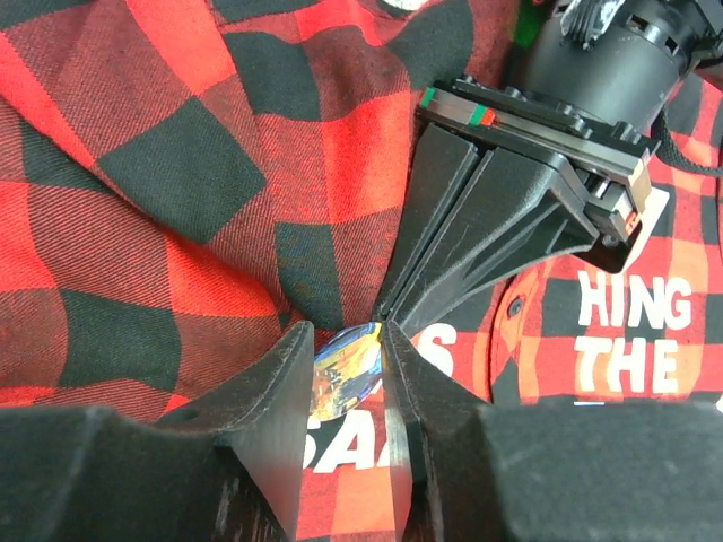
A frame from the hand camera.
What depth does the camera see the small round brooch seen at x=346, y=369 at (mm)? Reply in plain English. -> I'd say 156 millimeters.
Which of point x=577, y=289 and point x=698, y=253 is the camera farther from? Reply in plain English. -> point x=698, y=253
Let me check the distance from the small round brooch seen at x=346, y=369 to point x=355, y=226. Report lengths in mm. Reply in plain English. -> That's roughly 50 millimeters.
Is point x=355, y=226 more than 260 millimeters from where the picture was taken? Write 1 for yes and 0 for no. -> 0
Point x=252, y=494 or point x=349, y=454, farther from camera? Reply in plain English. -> Farther: point x=349, y=454
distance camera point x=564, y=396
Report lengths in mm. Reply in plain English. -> 287 millimeters.
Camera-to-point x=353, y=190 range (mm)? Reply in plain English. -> Maybe 153 millimeters.
